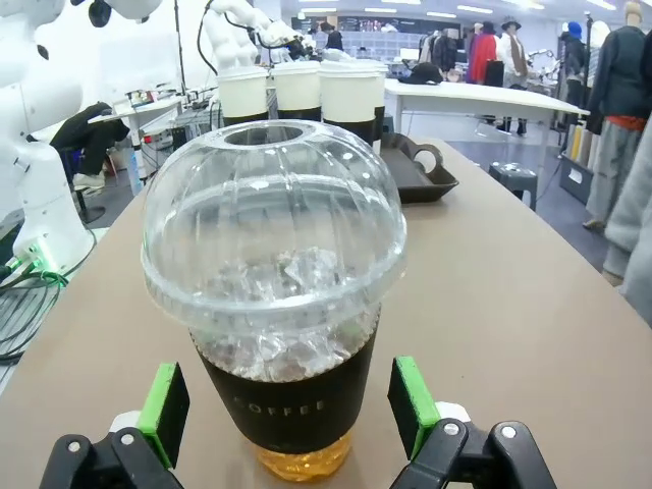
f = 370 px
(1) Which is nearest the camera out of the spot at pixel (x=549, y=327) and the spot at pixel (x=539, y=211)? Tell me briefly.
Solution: The spot at pixel (x=549, y=327), it seems.
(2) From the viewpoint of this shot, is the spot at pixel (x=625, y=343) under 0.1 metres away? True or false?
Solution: false
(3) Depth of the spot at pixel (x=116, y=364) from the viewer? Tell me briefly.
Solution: Roughly 0.253 metres.
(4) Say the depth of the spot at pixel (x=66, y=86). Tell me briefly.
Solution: 0.508 metres or so.
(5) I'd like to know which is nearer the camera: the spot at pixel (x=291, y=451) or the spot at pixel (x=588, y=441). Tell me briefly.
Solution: It's the spot at pixel (x=291, y=451).
